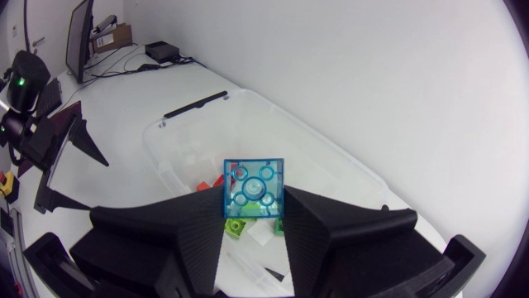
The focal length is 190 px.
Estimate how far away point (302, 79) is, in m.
0.505
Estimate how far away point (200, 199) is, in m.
0.070
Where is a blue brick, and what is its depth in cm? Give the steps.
Location: (254, 189)
Opposite edges: (223, 188), (283, 188)
Size in the image = 283 - 223 = 60 px
Actual size: about 3.1 cm
Depth = focal length * actual size / size in the image = 190 * 3.1 / 60 = 9.8 cm
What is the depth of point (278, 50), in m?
0.512
